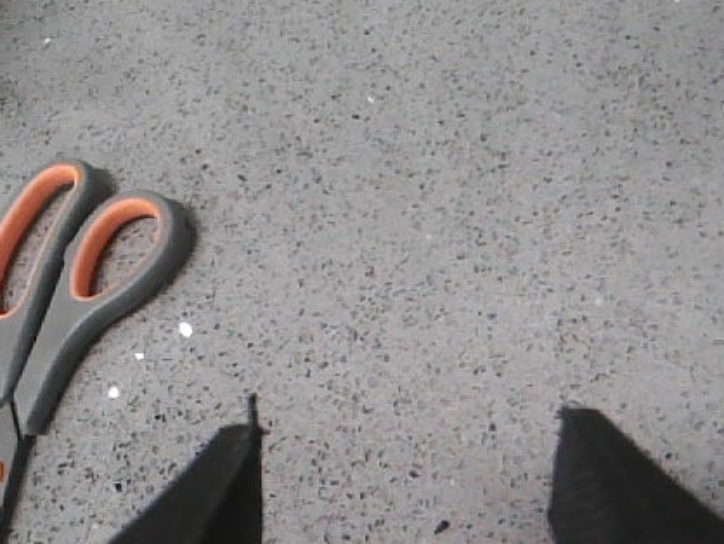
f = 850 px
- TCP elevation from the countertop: 5 inches
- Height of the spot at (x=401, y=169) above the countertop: 0 inches
